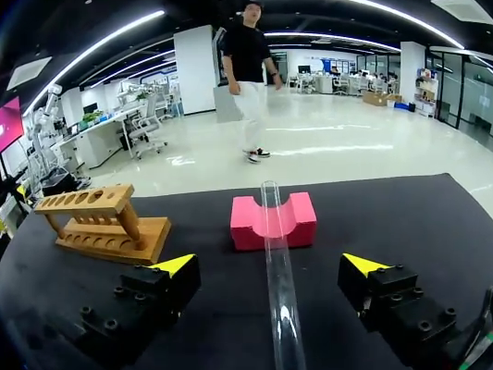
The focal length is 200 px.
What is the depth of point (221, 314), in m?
0.132
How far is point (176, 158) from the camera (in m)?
2.320
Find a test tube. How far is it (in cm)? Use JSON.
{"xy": [279, 313], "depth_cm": 12.8}
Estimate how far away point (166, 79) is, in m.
4.314
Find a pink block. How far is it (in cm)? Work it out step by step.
Location: (298, 214)
Endpoints: (230, 224), (316, 218)
Size in pixels = √((316 - 230)² + (224 - 218)²) = 86 px
Physical size ≈ 7.9 cm
Depth = focal length × physical size / size in pixels = 200 × 7.9 / 86 = 18.4 cm
